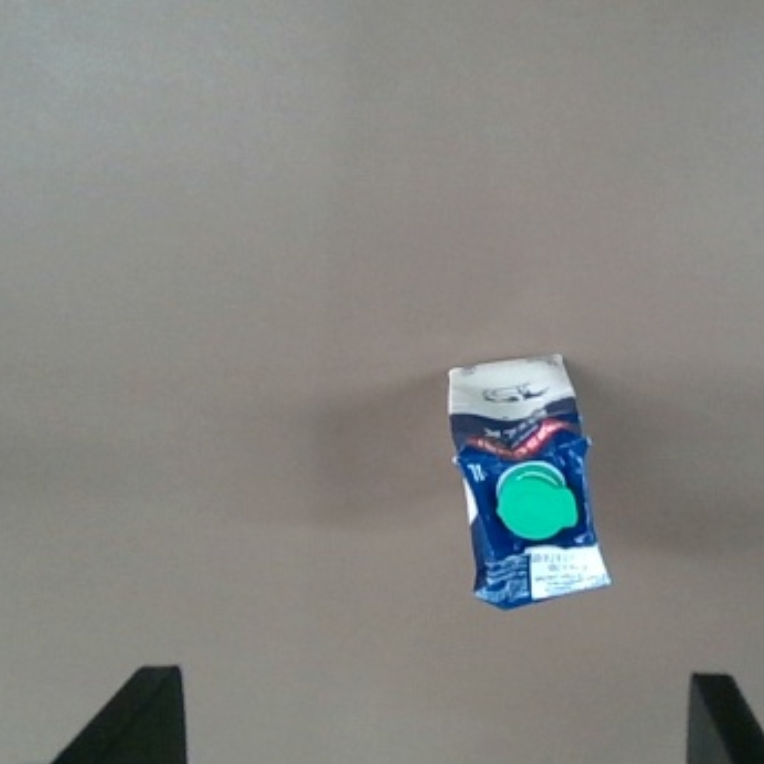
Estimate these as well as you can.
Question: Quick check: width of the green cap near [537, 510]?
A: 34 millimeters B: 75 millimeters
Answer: A

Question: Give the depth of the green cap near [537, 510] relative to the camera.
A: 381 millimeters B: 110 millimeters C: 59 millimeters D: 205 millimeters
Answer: A

